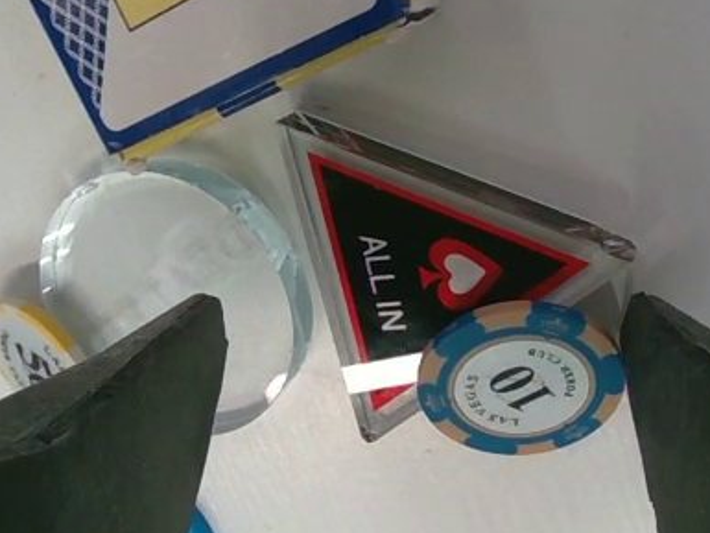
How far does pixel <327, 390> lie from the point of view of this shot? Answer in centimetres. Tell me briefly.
18 centimetres.

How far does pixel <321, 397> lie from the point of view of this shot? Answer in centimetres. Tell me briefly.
18 centimetres.

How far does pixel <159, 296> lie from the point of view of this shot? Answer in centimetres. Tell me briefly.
18 centimetres.

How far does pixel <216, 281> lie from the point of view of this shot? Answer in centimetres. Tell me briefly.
18 centimetres.

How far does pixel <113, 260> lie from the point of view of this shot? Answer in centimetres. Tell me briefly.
18 centimetres.

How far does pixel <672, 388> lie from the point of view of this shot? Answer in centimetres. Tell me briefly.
12 centimetres.

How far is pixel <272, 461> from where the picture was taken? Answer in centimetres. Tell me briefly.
Pixel <272, 461> sits about 20 centimetres away.

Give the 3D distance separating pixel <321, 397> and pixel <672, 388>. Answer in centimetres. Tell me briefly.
~9 centimetres

